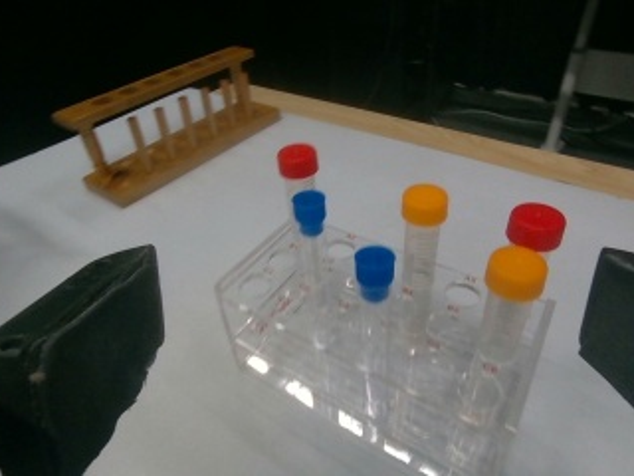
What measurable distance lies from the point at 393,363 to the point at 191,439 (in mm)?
128

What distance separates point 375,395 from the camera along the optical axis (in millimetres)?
239

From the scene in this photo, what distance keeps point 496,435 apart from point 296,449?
0.113m

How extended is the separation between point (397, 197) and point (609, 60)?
4.758 feet

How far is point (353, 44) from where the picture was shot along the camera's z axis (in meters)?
1.563

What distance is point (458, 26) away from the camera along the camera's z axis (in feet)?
5.787

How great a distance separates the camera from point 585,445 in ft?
0.724

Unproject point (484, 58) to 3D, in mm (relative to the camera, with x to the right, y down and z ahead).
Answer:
(808, -865, 2048)

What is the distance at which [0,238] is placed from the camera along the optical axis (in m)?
0.400

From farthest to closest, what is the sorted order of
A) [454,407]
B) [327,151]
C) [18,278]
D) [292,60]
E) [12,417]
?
1. [292,60]
2. [327,151]
3. [18,278]
4. [454,407]
5. [12,417]

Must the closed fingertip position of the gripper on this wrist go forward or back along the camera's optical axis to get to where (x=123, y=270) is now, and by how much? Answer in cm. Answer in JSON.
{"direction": "back", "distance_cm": 3.7}

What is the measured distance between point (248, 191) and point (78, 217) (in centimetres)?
16.5

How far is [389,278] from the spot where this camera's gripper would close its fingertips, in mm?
62

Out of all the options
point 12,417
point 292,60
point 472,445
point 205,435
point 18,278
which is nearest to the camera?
point 12,417

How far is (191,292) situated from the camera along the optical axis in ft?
1.079

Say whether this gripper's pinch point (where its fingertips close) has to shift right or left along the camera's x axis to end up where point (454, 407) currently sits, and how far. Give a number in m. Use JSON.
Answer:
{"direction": "right", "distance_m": 0.043}

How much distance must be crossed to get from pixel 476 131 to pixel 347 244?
5.816 feet

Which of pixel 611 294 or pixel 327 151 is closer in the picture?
pixel 611 294

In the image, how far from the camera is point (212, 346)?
28.8 cm

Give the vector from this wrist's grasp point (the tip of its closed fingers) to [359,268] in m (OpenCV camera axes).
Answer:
(0.006, 0.006, 0.058)

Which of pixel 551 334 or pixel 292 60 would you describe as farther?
pixel 292 60

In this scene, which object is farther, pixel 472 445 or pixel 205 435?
pixel 205 435

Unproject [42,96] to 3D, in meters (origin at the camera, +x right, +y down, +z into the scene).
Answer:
(-0.556, -0.288, 0.879)

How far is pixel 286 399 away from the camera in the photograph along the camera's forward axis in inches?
9.99

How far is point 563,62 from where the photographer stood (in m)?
1.882

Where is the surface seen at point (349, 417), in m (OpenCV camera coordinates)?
(0.019, 0.101, 0.242)

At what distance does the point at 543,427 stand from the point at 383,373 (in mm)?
114
